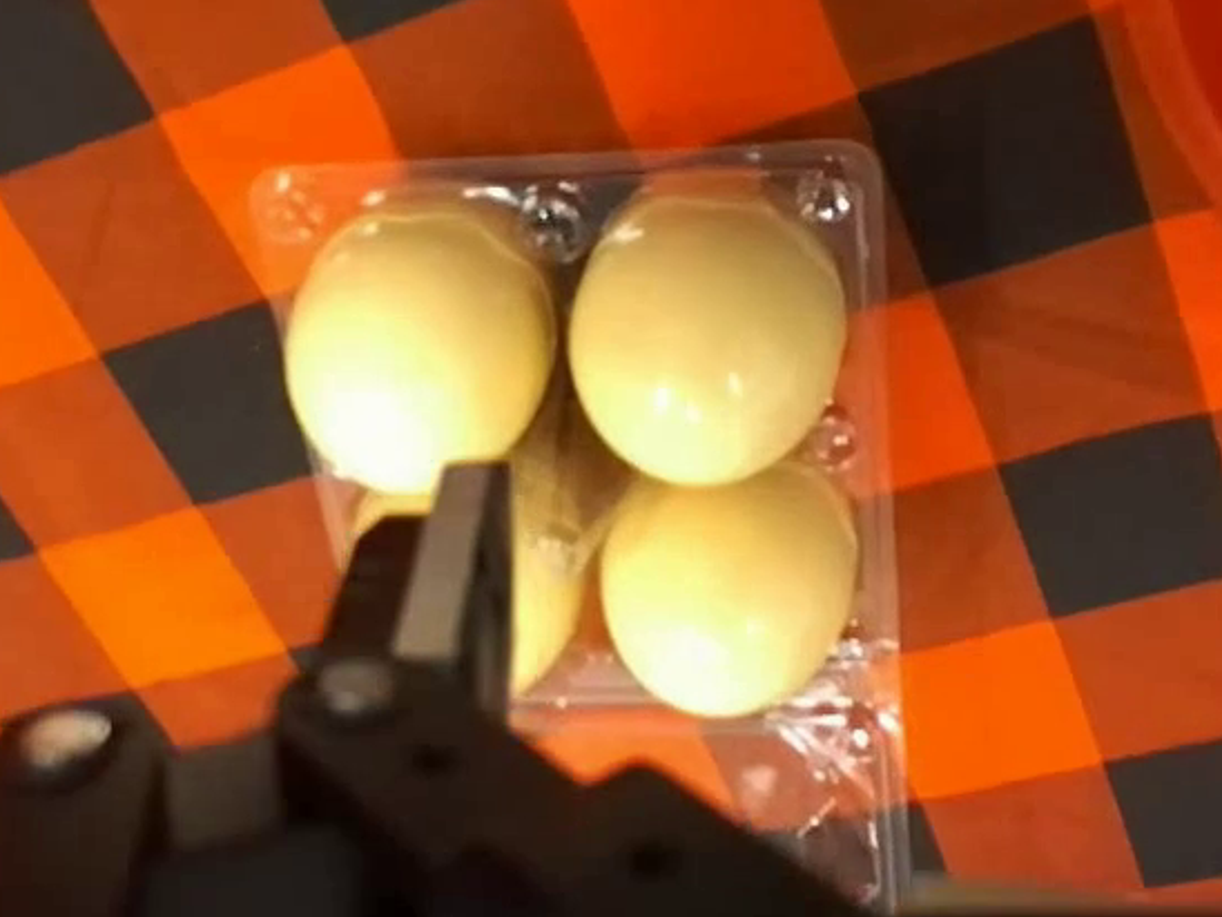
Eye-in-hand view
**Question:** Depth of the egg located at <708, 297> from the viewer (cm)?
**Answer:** 24.8 centimeters.

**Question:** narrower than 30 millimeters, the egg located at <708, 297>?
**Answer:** Nope.

